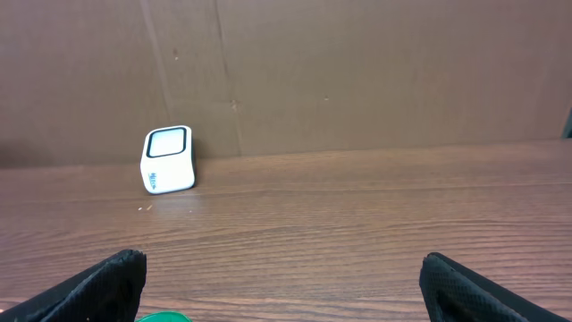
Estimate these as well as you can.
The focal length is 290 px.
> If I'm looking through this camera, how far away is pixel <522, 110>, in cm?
It's roughly 55.8 centimeters from the lens.
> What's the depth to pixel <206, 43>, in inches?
Around 22.0 inches.
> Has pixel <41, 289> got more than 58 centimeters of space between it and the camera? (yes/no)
No
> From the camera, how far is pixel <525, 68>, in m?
Pixel <525, 68> sits about 0.525 meters away.
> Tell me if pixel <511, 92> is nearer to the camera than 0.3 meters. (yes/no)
No
